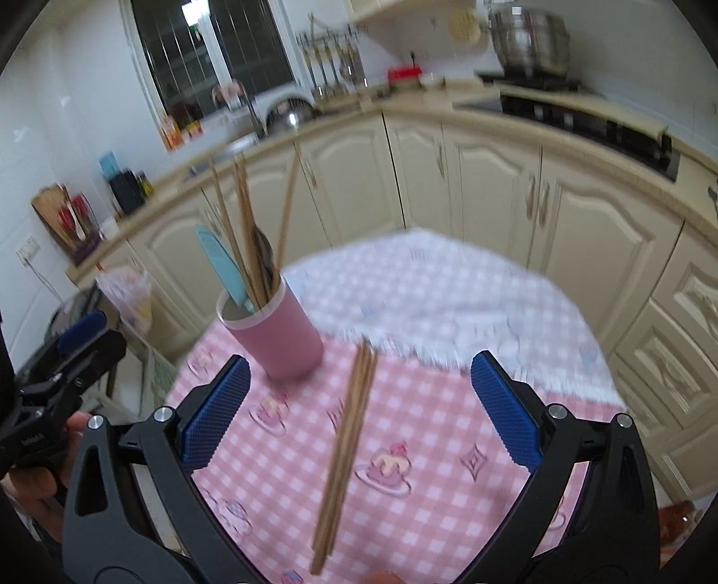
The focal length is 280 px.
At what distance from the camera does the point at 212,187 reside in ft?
3.233

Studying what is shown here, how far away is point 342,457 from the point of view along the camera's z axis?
22.3cm

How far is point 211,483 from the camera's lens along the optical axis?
215 mm

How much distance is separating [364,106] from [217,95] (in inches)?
29.21

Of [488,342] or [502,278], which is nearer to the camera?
[488,342]

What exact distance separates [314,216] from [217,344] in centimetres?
98.3

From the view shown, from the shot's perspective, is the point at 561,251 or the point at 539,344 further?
the point at 561,251

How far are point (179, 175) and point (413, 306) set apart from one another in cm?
155.7

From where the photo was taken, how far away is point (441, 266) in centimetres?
38.0

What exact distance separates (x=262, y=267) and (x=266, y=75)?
1.663 metres

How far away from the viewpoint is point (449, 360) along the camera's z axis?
27.2 cm

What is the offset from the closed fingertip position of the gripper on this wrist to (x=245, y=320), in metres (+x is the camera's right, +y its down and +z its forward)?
(-0.108, 0.004, 0.109)

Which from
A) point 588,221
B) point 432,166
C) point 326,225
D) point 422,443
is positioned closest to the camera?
point 422,443

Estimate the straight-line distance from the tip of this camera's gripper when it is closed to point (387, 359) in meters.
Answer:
0.181

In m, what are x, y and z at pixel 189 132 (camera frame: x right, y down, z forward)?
(-1.023, -0.853, 1.247)

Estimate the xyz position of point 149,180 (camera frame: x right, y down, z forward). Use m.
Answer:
(-1.267, -0.573, 1.225)

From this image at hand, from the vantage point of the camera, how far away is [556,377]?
0.220 m

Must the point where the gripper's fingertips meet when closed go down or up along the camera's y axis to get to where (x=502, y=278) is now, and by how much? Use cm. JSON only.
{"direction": "up", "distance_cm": 3.4}

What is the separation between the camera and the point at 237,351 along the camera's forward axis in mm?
357

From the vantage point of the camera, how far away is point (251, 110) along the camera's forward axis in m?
1.204

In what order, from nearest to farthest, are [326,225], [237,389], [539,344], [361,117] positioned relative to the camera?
[237,389] → [539,344] → [361,117] → [326,225]

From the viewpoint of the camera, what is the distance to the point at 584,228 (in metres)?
0.518

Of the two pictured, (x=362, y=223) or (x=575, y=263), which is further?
(x=362, y=223)

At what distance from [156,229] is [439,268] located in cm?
115.9

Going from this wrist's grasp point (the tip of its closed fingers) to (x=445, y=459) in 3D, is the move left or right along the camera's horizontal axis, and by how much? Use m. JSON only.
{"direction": "right", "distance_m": 0.075}

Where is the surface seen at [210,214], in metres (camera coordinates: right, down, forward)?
(-0.645, -0.265, 1.037)

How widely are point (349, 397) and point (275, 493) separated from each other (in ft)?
0.443
